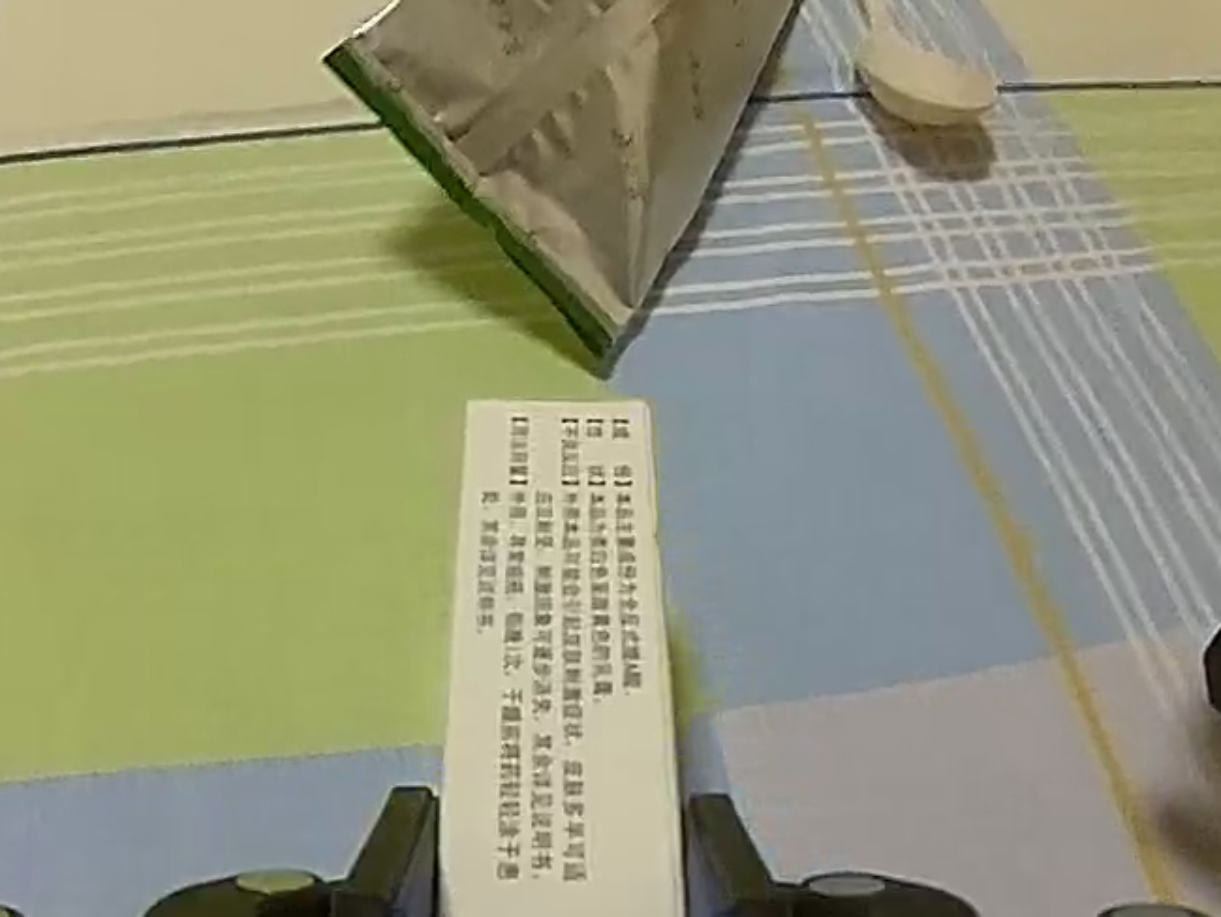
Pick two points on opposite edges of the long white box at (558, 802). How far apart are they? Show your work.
Actual size ≈ 2.6 cm
Edges: (440, 802), (682, 802)
Apparent size = 682 − 440 = 242 px
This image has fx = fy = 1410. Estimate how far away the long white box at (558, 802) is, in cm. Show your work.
Depth = focal length × actual size ÷ apparent size = 1410 × 2.6 ÷ 242 = 15.1 cm
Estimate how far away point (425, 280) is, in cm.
30.4
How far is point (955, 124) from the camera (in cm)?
33.9
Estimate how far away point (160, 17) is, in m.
0.361
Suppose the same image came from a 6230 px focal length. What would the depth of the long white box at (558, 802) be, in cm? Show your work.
Depth = focal length × actual size ÷ apparent size = 6230 × 2.6 ÷ 242 = 66.9 cm
